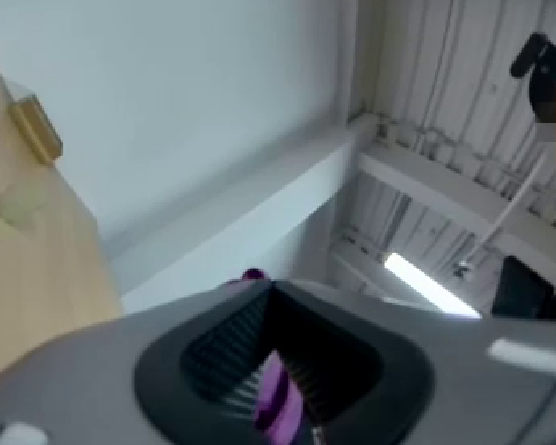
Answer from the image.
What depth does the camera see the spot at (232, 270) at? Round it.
64 in
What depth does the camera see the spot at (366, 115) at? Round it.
75 in
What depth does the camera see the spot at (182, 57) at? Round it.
31 in
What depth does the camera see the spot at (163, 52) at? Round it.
29 in
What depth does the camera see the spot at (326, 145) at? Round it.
66 in
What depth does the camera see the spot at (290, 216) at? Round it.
69 in
